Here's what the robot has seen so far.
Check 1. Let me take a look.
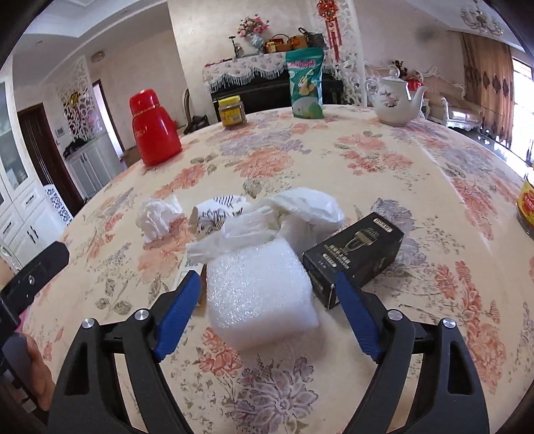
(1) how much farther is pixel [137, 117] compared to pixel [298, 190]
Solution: 274 mm.
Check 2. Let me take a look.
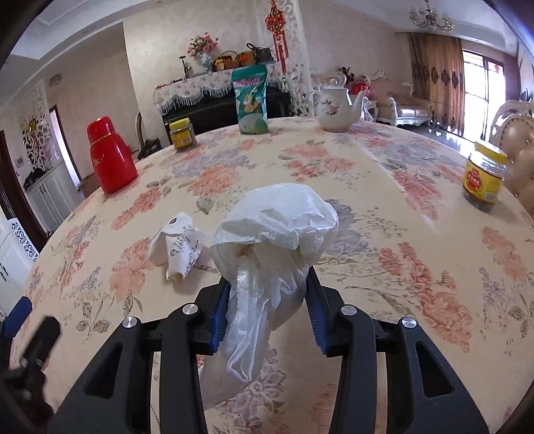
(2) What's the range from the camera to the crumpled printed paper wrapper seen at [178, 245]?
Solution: 201 mm.
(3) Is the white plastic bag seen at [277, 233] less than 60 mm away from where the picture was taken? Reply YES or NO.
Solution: NO.
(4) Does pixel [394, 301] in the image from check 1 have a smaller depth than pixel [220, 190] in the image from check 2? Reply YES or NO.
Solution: YES.
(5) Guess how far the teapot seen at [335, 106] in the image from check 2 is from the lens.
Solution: 522 mm.
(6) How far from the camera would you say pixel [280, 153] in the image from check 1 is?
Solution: 405 mm.
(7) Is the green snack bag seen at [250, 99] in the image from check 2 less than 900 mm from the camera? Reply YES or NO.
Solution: YES.
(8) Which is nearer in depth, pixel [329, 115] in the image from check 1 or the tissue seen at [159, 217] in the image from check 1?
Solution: The tissue seen at [159, 217] in the image from check 1.
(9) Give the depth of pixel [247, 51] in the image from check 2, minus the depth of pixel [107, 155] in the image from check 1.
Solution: -318 mm.
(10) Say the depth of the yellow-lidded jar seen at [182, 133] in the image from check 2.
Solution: 623 mm.
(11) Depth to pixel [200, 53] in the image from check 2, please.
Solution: 1754 mm.
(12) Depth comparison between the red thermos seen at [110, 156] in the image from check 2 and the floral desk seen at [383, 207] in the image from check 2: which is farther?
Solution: The red thermos.
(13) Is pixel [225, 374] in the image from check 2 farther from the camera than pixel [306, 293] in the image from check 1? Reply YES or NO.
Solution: NO.
